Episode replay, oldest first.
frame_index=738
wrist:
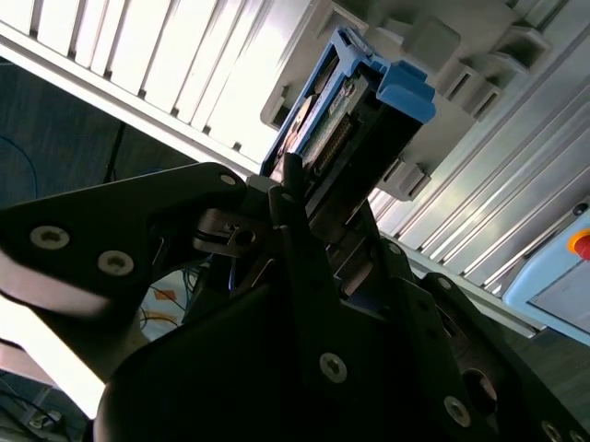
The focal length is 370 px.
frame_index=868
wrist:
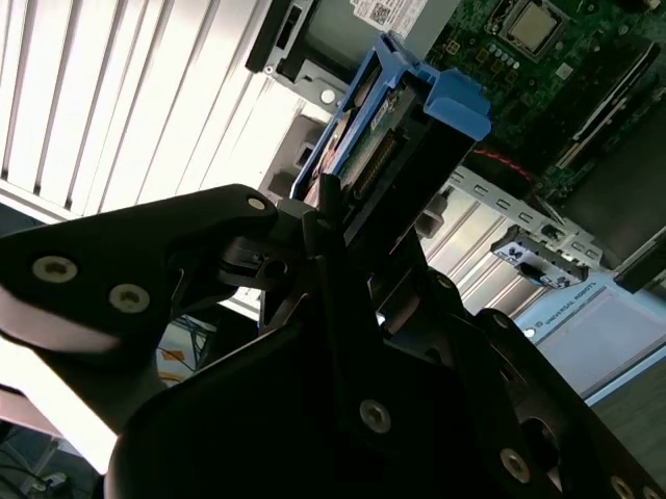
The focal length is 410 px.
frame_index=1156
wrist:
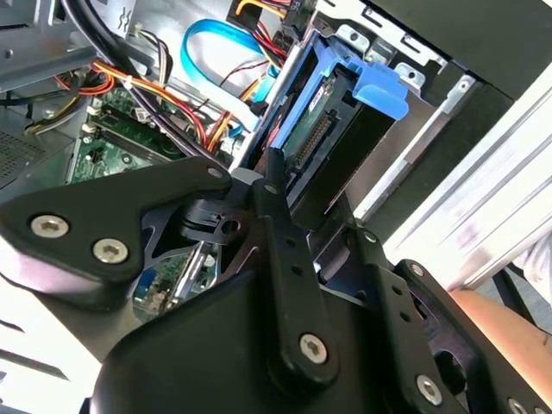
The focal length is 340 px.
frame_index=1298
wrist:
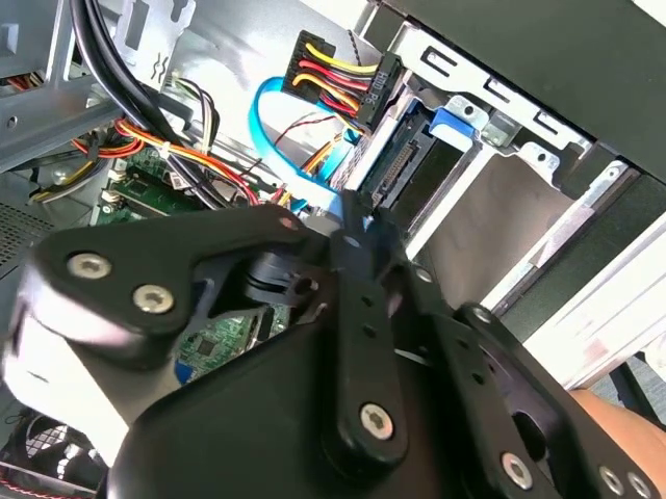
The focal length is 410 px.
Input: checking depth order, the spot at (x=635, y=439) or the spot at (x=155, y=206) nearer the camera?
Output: the spot at (x=155, y=206)
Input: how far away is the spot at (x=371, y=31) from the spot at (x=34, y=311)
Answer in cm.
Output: 12.2 cm
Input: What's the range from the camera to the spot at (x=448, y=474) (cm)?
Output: 6.9 cm
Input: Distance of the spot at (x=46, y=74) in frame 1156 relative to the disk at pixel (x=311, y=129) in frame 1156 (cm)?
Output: 21.4 cm
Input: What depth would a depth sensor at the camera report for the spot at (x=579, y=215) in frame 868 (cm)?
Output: 43.7 cm
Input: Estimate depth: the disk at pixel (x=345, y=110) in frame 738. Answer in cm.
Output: 13.3 cm
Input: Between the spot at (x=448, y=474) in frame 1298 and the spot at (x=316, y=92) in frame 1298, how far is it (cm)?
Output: 13.6 cm
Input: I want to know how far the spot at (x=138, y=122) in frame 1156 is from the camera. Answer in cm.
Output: 33.8 cm
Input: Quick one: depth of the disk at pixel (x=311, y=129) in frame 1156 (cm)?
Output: 13.6 cm
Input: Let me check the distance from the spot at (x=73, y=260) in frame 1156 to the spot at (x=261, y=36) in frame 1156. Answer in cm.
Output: 18.5 cm
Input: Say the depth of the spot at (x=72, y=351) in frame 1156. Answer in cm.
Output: 6.1 cm
